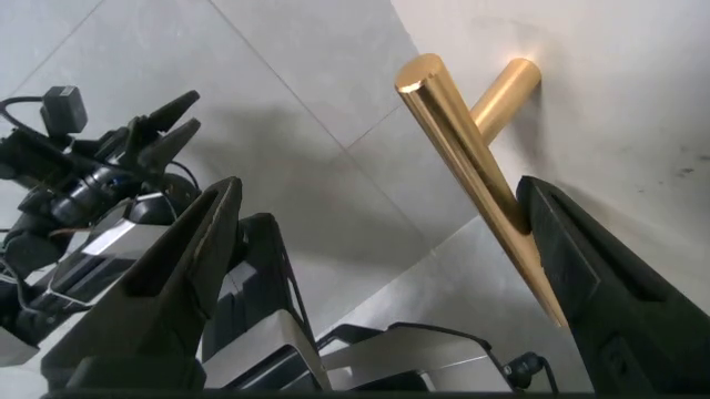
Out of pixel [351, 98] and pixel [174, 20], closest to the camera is pixel [174, 20].
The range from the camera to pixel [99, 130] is 59.5 centimetres.
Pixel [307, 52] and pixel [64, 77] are 36.4 centimetres apart.
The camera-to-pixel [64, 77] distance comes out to 54.2 centimetres.
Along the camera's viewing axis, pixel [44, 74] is 53.6 centimetres out.
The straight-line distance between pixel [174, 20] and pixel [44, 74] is 21.2 centimetres.
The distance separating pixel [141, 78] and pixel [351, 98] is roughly 33.2 centimetres.
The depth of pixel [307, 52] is 57.5 centimetres.
